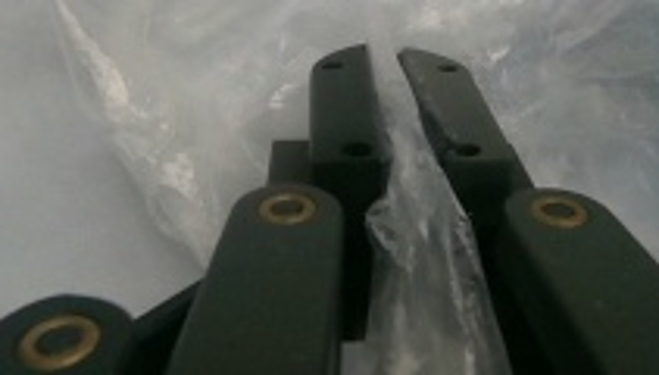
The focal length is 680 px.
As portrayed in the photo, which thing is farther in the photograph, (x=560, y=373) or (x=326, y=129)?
(x=326, y=129)

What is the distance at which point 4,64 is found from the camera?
0.106 m

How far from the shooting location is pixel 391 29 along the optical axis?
4.81 inches

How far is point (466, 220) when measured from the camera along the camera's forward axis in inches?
3.19

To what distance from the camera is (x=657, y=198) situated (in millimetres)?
118

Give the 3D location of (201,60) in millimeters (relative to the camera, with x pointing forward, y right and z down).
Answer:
(119, -23, -22)

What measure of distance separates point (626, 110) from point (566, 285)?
2.86 inches

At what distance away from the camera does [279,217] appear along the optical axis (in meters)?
0.075

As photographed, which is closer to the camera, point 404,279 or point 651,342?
point 651,342

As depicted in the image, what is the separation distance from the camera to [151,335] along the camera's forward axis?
66mm

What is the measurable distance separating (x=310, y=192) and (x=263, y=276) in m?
0.015

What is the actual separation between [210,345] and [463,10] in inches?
3.61

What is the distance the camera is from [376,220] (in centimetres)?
8.2

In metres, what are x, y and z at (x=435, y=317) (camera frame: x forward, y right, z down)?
(0.078, 0.012, 0.014)

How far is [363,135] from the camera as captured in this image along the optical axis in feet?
0.278

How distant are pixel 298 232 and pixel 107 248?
1.67 inches

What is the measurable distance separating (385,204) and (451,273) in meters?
0.011

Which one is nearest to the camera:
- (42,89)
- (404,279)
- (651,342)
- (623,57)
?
(651,342)

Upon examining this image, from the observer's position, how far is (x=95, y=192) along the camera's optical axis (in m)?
0.102

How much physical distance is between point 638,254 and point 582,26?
2.99 inches

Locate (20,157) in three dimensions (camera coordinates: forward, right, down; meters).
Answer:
(0.102, -0.046, -0.005)

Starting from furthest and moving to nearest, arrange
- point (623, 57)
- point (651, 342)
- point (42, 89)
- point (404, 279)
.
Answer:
point (623, 57) → point (42, 89) → point (404, 279) → point (651, 342)

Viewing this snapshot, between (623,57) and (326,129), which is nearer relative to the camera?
(326,129)
